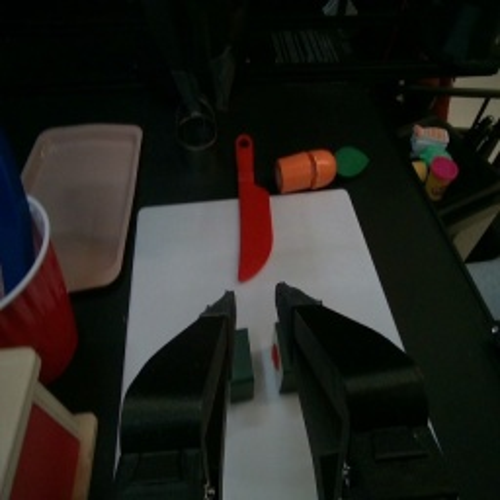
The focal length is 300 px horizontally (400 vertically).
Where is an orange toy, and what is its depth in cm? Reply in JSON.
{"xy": [301, 170], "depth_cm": 37.2}
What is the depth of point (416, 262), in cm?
33.9
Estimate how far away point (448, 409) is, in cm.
26.3
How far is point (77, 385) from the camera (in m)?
0.267
